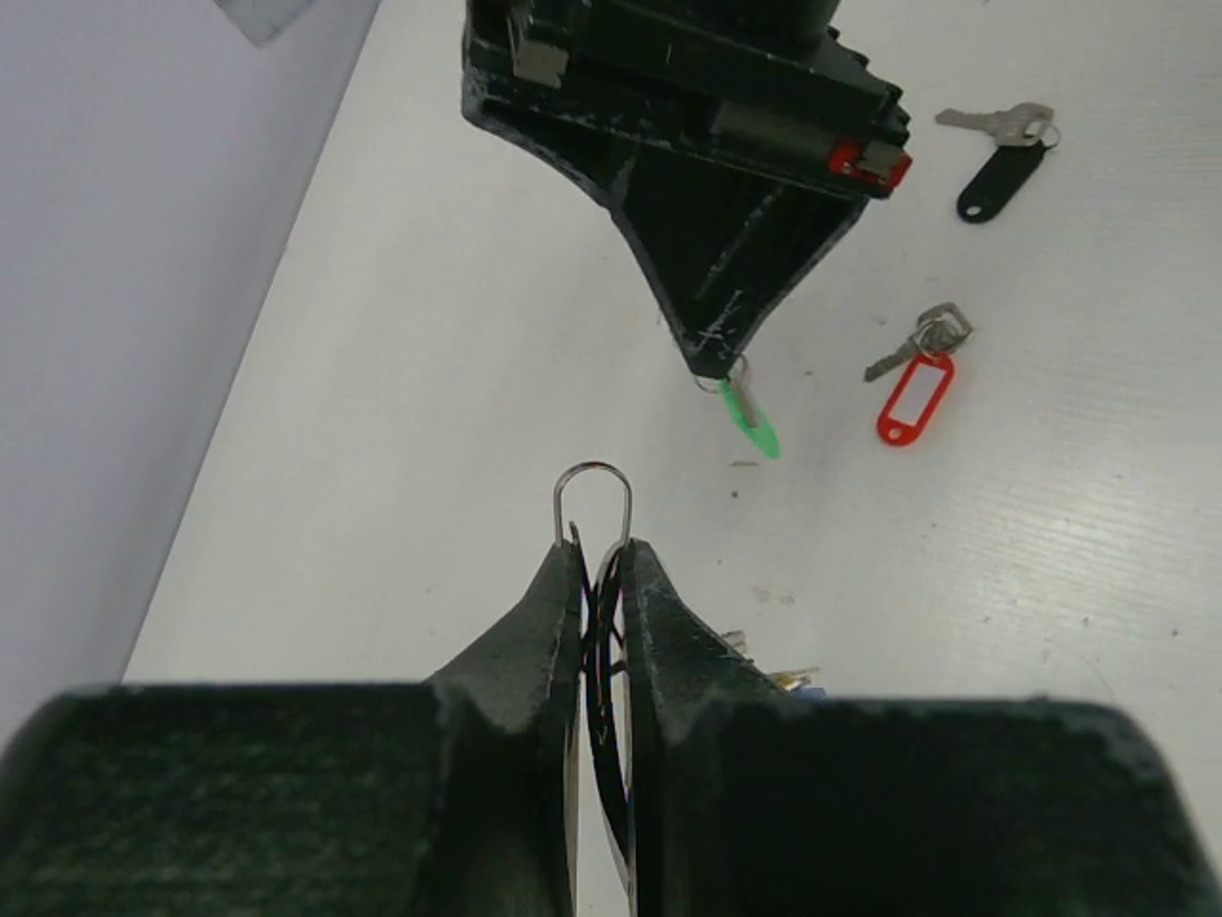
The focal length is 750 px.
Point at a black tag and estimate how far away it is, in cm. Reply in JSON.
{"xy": [1012, 163], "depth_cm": 35.3}
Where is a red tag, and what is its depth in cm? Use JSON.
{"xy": [909, 409], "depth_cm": 35.2}
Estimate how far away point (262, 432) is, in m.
0.600
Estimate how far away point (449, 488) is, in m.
0.486
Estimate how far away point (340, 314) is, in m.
0.586
